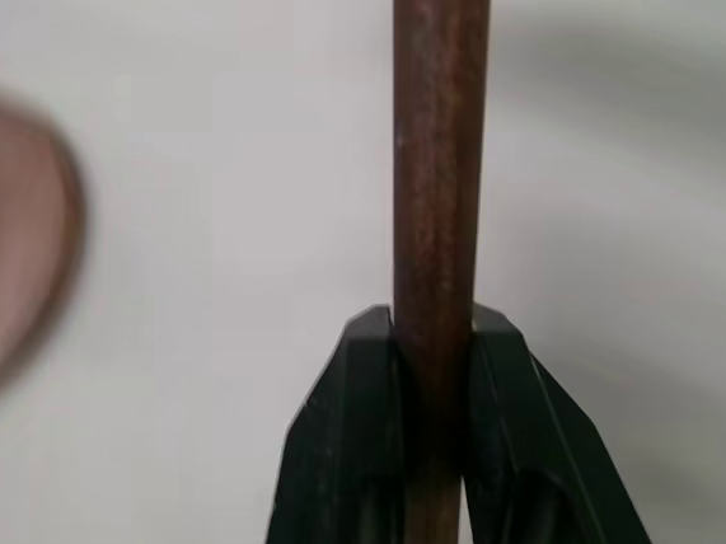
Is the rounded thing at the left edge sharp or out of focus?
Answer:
Out of focus
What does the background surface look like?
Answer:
Plain, whitish and blurry
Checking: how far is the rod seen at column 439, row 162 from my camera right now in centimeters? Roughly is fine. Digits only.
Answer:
7
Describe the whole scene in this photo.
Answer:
A dark brown, wood-like stick runs from the top of the view down between two black gripper fingers. Behind it is a plain, blurry whitish surface with soft shadows on the right. At the left edge is part of an out-of-focus, rounded pinkish-brown object.
